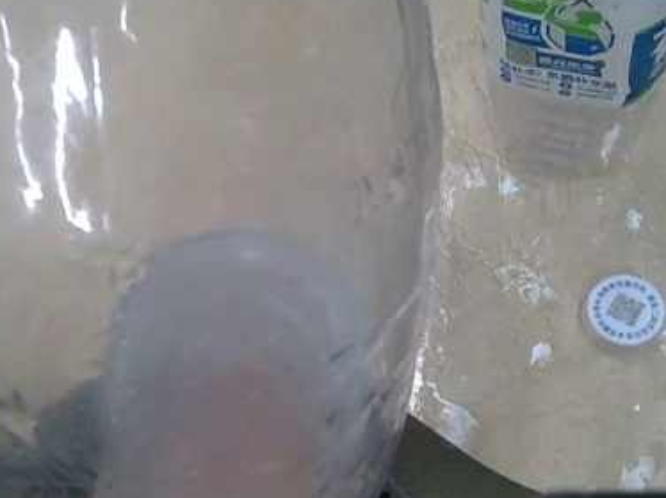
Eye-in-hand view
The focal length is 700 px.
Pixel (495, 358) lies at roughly 30 centimeters from the camera.
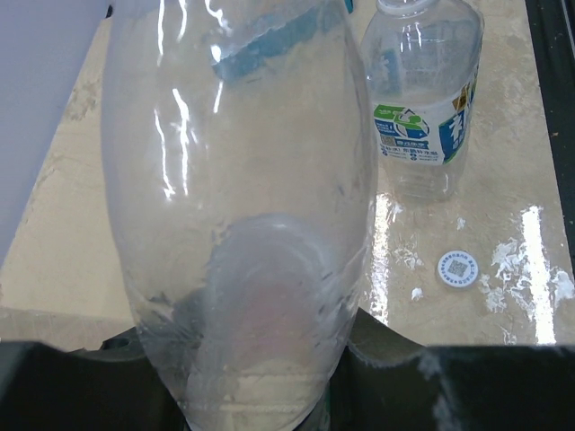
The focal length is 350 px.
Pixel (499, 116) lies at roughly 31 centimeters from the camera.
